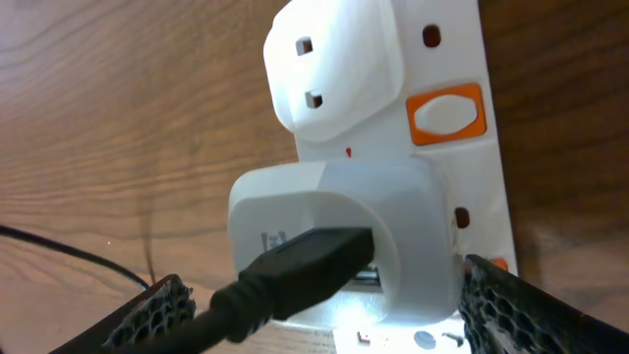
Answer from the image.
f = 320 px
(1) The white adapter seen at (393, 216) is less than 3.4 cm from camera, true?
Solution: No
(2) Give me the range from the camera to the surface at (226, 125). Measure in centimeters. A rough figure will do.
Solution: 17 cm
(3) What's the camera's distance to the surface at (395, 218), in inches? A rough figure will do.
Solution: 3 in
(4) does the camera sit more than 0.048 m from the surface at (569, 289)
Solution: Yes
